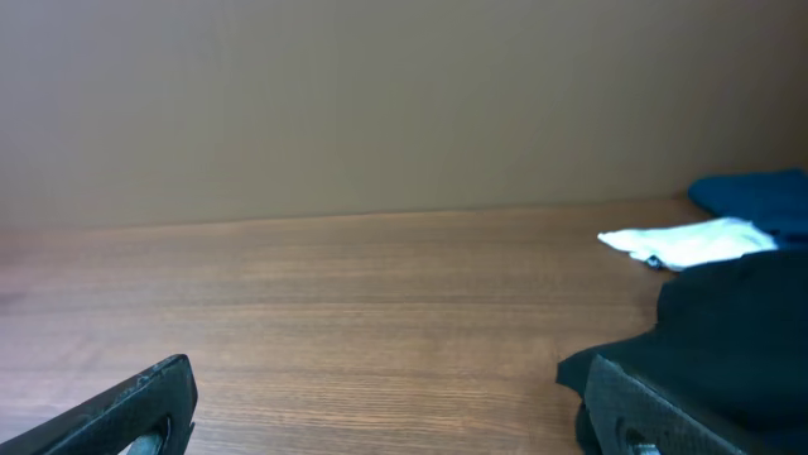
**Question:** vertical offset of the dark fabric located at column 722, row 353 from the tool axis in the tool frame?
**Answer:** down: 12.3cm

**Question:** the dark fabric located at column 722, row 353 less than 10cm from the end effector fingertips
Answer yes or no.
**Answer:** no

